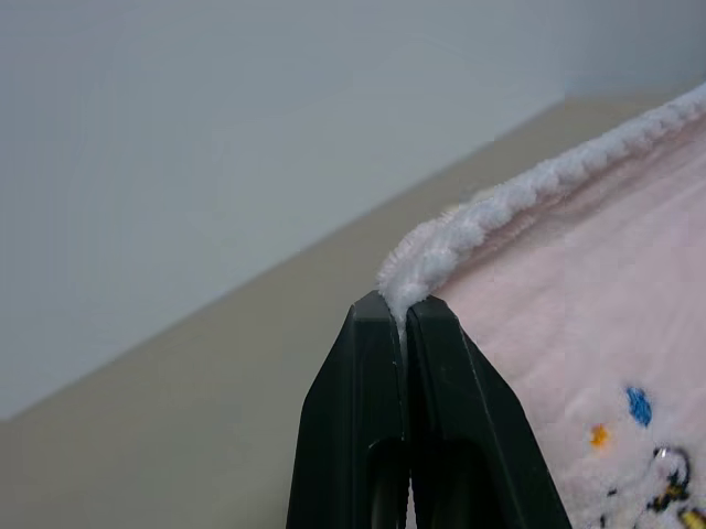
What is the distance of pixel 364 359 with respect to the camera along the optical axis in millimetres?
69

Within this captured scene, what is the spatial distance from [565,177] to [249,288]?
1.609 feet

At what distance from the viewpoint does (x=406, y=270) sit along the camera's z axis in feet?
0.303

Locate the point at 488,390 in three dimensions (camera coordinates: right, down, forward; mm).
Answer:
(21, 19, 67)

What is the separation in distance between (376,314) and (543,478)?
0.037m

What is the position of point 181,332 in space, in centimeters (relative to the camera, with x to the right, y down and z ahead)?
(-20.3, 7.9, 51.6)

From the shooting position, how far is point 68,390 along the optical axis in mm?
487

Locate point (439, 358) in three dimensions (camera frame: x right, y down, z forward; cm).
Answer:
(1.4, 1.5, 7.0)

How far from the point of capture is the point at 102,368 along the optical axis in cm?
50.2

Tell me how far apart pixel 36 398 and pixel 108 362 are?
7.9 cm

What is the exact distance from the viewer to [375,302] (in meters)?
0.086

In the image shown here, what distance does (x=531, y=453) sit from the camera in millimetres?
61

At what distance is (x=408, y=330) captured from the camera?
80 mm

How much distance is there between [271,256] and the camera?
1.928 feet

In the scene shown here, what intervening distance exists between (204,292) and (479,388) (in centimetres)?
52.8

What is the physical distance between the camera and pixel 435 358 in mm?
70
